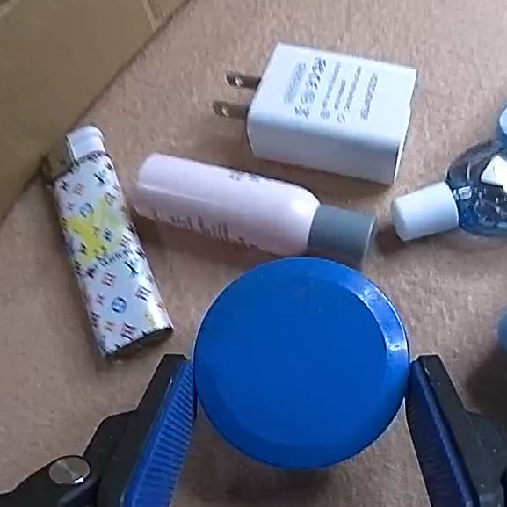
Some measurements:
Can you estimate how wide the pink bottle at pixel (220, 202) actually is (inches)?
Around 0.8 inches across.
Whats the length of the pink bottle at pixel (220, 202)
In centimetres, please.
7.1 centimetres, roughly.
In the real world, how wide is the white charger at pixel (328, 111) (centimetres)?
Something like 4.7 centimetres.
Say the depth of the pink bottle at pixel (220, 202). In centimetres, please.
Approximately 15.4 centimetres.
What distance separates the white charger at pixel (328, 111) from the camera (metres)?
About 0.158 metres.
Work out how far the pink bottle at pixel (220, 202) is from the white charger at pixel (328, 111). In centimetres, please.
Close to 4.1 centimetres.
